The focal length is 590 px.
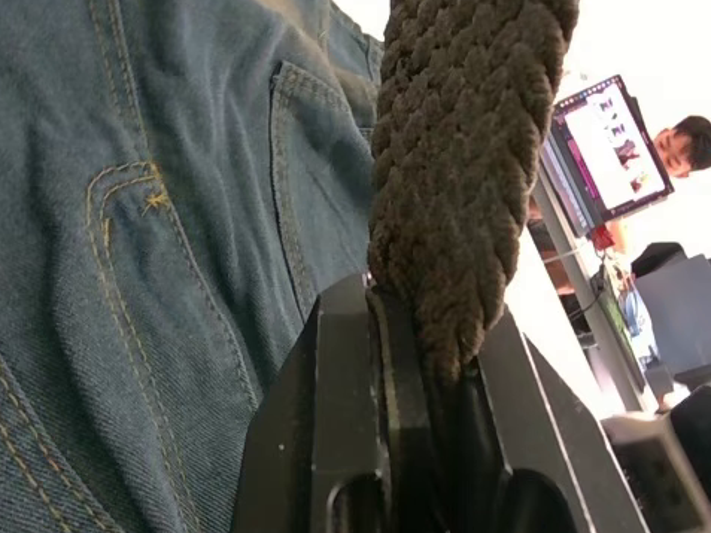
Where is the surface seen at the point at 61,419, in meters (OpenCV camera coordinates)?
(-0.078, 0.041, 0.158)

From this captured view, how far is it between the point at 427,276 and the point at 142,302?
5.79 inches

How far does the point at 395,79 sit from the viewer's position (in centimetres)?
7.9

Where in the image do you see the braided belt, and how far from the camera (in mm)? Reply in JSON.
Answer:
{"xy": [474, 133], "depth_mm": 67}

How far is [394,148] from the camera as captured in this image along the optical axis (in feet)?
0.252

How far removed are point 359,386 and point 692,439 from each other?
6.91 inches

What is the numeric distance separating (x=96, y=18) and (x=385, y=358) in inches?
8.50

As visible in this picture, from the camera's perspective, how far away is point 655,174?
4.984ft

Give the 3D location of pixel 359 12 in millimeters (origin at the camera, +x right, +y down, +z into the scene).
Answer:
(4, -215, 497)

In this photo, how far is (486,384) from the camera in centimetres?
6.2

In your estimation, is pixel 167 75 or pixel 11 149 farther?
pixel 167 75

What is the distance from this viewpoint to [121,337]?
0.181m

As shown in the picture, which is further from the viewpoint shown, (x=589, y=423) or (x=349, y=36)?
(x=349, y=36)

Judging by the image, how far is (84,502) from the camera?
152 mm

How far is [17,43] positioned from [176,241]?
0.082 meters

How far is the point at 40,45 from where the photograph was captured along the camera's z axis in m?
0.203

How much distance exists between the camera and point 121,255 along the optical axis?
0.194m

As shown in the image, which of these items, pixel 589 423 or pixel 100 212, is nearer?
pixel 589 423
